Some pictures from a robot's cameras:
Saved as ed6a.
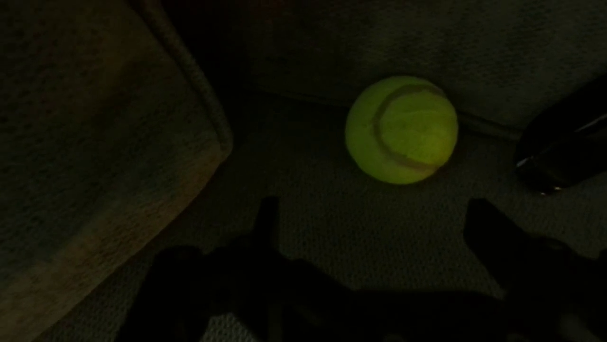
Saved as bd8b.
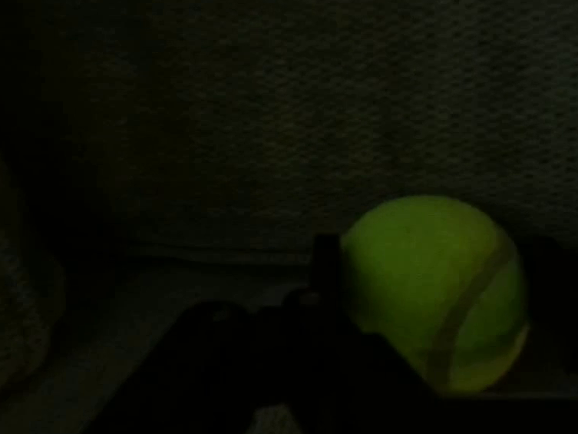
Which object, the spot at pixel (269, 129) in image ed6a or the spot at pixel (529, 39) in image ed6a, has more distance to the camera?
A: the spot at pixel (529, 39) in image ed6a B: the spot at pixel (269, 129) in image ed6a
B
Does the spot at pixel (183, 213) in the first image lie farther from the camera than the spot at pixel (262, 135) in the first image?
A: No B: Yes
A
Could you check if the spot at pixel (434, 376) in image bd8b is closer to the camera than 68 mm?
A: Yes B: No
B
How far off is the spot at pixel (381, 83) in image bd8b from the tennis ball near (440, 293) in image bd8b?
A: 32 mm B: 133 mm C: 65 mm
C
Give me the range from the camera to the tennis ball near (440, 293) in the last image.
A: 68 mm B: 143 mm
B
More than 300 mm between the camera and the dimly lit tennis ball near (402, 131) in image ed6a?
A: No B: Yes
A
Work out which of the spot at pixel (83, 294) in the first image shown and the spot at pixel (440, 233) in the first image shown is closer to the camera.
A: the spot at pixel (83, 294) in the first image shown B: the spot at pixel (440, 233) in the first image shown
A
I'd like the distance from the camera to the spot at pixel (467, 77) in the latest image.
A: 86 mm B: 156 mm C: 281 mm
B
